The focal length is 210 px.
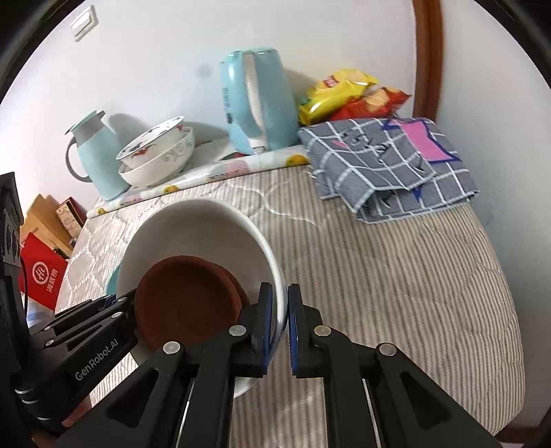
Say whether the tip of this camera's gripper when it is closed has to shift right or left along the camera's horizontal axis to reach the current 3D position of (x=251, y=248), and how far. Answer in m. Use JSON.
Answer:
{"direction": "left", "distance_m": 0.019}

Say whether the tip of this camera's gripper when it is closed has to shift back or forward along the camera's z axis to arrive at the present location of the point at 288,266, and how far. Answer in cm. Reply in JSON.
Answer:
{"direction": "forward", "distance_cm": 12.5}

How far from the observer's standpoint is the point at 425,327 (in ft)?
0.582

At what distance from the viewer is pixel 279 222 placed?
297 millimetres

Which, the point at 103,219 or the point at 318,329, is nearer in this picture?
the point at 318,329

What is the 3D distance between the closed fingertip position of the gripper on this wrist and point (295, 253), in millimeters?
136

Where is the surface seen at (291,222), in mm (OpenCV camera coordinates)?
(17, -17, 294)

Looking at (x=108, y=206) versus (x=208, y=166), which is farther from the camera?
(x=108, y=206)

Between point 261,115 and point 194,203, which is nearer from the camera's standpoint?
point 194,203

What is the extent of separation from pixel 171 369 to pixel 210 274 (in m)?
0.077

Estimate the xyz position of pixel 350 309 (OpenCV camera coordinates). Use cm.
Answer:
(7.6, 8.0, 21.0)

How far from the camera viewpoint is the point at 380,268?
0.757 ft

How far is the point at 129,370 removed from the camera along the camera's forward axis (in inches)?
7.56

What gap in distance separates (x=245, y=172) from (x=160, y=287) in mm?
279

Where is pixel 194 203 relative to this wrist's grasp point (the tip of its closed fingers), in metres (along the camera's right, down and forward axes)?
(-0.058, -0.057, 0.003)

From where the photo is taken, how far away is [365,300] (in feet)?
0.697

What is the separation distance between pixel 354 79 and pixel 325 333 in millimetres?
436

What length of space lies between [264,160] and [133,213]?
30.6cm

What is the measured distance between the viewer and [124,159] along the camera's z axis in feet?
1.085

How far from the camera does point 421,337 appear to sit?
17.2cm

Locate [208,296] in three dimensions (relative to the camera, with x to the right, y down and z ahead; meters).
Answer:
(-0.046, 0.040, 0.129)

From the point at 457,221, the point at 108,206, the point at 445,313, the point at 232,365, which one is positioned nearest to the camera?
the point at 232,365

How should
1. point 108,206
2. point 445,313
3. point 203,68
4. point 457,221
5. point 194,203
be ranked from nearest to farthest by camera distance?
1. point 194,203
2. point 445,313
3. point 457,221
4. point 203,68
5. point 108,206

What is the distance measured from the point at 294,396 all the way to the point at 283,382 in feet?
0.065

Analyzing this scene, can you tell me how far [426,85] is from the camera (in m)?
0.344

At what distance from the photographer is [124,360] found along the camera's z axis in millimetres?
202

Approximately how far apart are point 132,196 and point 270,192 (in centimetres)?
32.0
